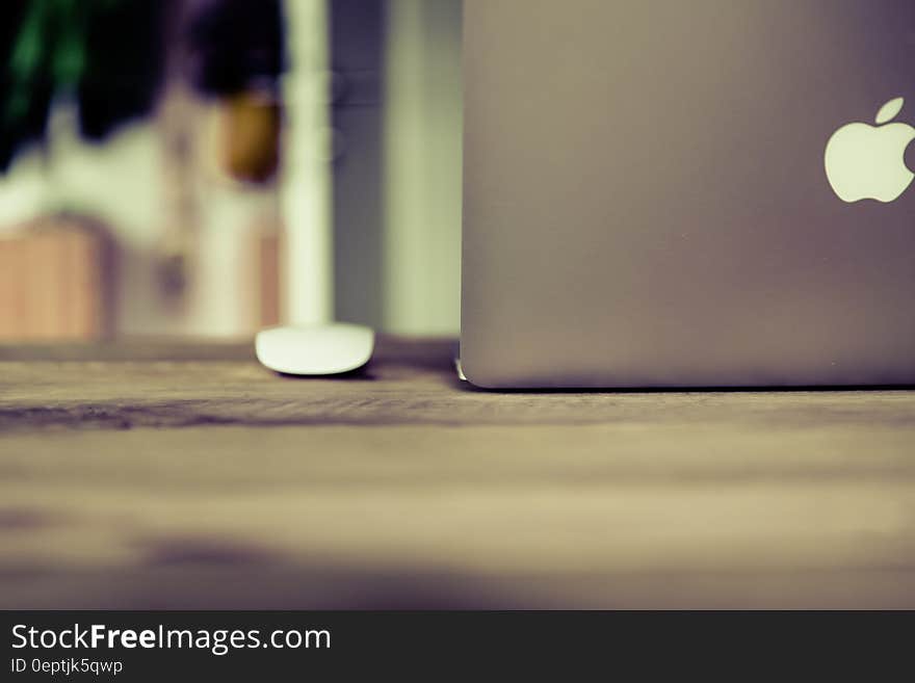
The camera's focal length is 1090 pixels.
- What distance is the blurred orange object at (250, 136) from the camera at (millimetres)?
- Somewhere near 2281 mm.
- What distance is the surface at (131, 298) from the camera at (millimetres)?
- Somewhere near 2396 mm.
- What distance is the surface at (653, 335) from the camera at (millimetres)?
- Somewhere near 1043 mm.
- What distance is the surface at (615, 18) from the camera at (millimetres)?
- Somewhere near 1031 mm.
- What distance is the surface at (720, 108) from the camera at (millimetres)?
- Somewhere near 1037 mm.
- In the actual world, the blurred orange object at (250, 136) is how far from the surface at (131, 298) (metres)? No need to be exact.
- Roughly 0.45 m in a straight line.
